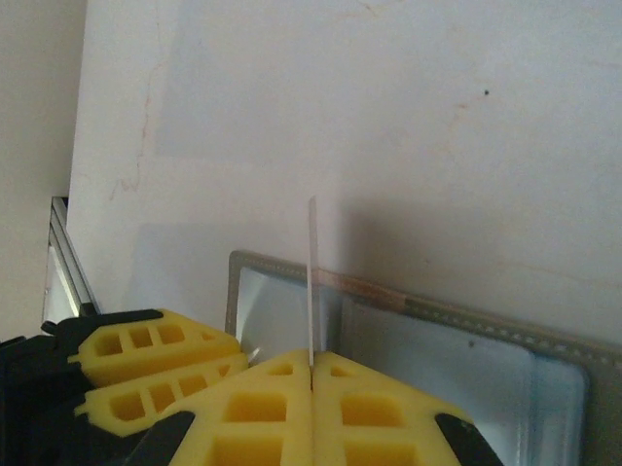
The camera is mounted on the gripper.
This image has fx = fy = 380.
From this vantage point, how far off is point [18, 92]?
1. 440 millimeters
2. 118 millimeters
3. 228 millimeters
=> 1.
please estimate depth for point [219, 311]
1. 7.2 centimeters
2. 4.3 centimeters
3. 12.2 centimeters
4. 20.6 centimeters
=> 4.
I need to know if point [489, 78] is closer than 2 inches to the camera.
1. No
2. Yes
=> 1.
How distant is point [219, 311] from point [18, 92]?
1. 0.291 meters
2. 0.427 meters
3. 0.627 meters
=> 2.
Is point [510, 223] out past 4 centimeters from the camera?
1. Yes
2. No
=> 1.
